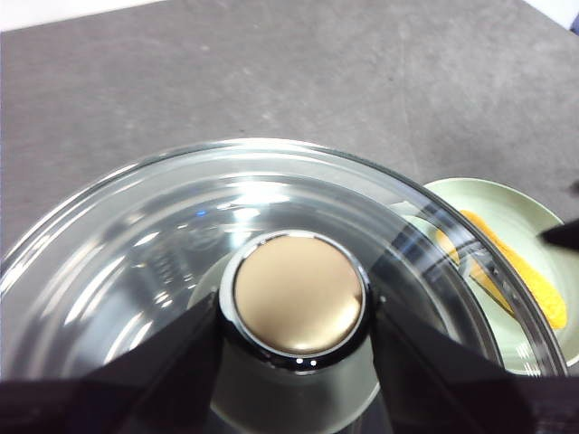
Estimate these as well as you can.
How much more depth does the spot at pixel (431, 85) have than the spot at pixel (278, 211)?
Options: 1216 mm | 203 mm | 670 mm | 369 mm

369 mm

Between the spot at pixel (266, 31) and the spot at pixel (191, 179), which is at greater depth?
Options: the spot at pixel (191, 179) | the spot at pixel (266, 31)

the spot at pixel (266, 31)

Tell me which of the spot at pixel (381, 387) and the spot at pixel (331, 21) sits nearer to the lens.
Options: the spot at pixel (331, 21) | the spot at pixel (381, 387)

the spot at pixel (381, 387)

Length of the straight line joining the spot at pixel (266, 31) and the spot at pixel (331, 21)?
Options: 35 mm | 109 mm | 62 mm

109 mm

